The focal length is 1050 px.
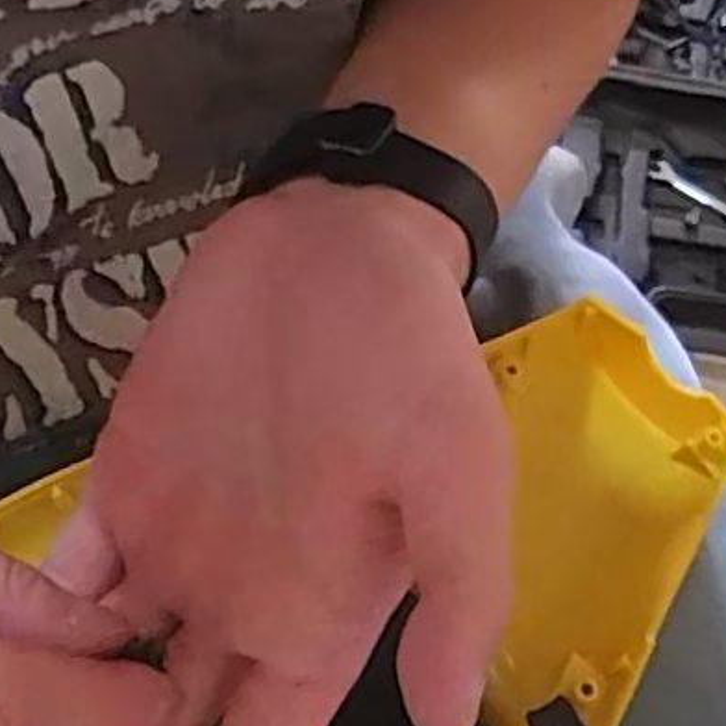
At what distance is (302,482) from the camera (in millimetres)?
225

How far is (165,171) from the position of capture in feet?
1.149

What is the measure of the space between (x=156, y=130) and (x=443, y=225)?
5.02 inches

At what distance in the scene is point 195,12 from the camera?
1.034 feet

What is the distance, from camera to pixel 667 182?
1032 mm

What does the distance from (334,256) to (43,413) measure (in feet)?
0.573

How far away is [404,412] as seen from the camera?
0.207 meters

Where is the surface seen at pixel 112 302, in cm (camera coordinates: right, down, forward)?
(-8.3, -1.9, 36.4)

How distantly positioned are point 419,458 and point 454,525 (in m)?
0.015

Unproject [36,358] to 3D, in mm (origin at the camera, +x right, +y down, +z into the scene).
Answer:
(-107, -1, 362)

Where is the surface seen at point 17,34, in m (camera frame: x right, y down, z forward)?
(-0.090, -0.086, 0.296)

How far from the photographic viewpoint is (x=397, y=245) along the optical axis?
0.230m

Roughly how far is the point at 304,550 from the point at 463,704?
0.052 meters

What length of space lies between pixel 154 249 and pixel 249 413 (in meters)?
0.138

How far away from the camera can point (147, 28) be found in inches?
12.38

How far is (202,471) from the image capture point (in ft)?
0.805

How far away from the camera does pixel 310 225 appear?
0.788 feet

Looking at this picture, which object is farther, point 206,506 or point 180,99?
point 180,99

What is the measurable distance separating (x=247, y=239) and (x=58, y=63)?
10.0 cm
